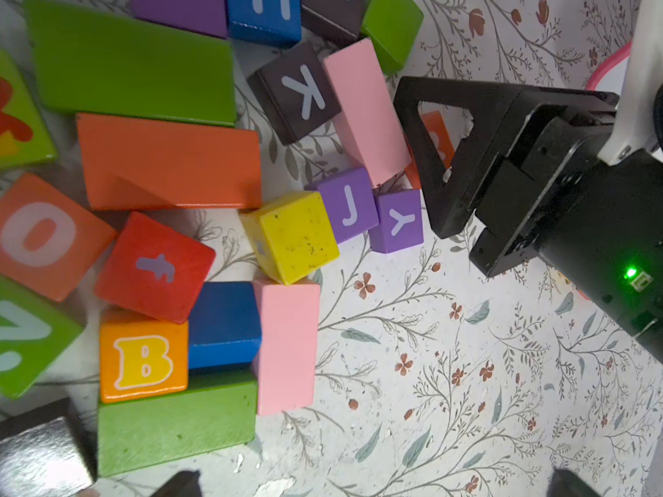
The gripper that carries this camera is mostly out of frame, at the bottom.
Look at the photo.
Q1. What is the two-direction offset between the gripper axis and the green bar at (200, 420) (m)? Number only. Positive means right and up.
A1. [-0.079, -0.032]

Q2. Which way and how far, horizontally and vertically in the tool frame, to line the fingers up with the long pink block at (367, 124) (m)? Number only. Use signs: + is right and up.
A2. [-0.008, 0.072]

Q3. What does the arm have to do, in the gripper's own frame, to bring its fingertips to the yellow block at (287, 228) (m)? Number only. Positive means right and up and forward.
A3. [-0.040, 0.039, 0.083]

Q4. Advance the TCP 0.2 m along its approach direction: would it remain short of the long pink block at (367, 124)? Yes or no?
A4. no

